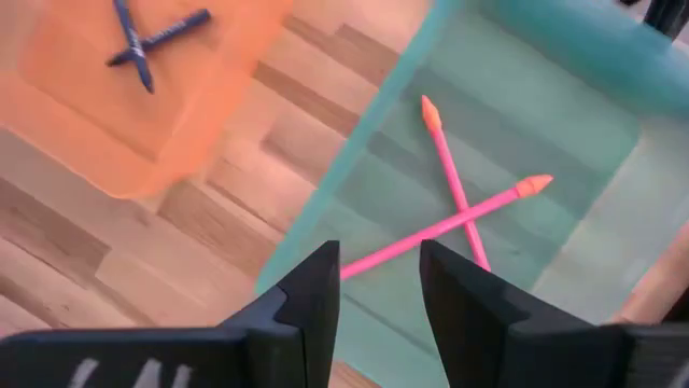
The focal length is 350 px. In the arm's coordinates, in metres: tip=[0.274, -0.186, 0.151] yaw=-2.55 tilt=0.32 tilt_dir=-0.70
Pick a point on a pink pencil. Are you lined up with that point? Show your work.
Pink pencil: pixel (432, 114)
Spot straight below the gripper: (385, 208)
Gap right in the image ≈ 0.033 m
Gap up in the image ≈ 0.069 m
Image right, in the arm's axes = (cos(yaw), sin(yaw)) = (cos(-2.55), sin(-2.55)) = (-0.830, -0.558)
Image up, in the arm's axes = (-sin(yaw), cos(yaw)) = (0.558, -0.830)
Move = gap right × image right + gap up × image up = 0.033 × (-0.830, -0.558) + 0.069 × (0.558, -0.830) = (0.011, -0.076) m
Target = tip + move = (0.274, -0.186) + (0.011, -0.076) = (0.285, -0.262) m
Distance to move = √(0.011² + (-0.076)²) = 0.077 m
Lined up (within 0.02 m)? 0.077 ≥ 0.02, so no
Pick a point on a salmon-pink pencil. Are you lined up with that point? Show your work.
Salmon-pink pencil: pixel (530, 186)
Spot straight below the gripper: (385, 208)
Gap right in the image ≈ 0.104 m
Gap up in the image ≈ 0.017 m
Image right, in the arm's axes = (cos(yaw), sin(yaw)) = (cos(-2.55), sin(-2.55)) = (-0.830, -0.558)
Image up, in the arm's axes = (-sin(yaw), cos(yaw)) = (0.558, -0.830)
Move = gap right × image right + gap up × image up = 0.104 × (-0.830, -0.558) + 0.017 × (0.558, -0.830) = (-0.077, -0.072) m
Target = tip + move = (0.274, -0.186) + (-0.077, -0.072) = (0.197, -0.258) m
Distance to move = √((-0.077)² + (-0.072)²) = 0.105 m
Lined up (within 0.02 m)? 0.105 ≥ 0.02, so no
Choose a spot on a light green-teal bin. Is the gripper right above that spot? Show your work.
Light green-teal bin: pixel (553, 81)
Spot straight below the gripper: (385, 208)
Gap right in the image ≈ 0.124 m
Gap up in the image ≈ 0.095 m
Image right, in the arm's axes = (cos(yaw), sin(yaw)) = (cos(-2.55), sin(-2.55)) = (-0.830, -0.558)
Image up, in the arm's axes = (-sin(yaw), cos(yaw)) = (0.558, -0.830)
Move = gap right × image right + gap up × image up = 0.124 × (-0.830, -0.558) + 0.095 × (0.558, -0.830) = (-0.050, -0.148) m
Target = tip + move = (0.274, -0.186) + (-0.050, -0.148) = (0.224, -0.334) m
Distance to move = √((-0.050)² + (-0.148)²) = 0.156 m
Lined up (within 0.02 m)? 0.156 ≥ 0.02, so no
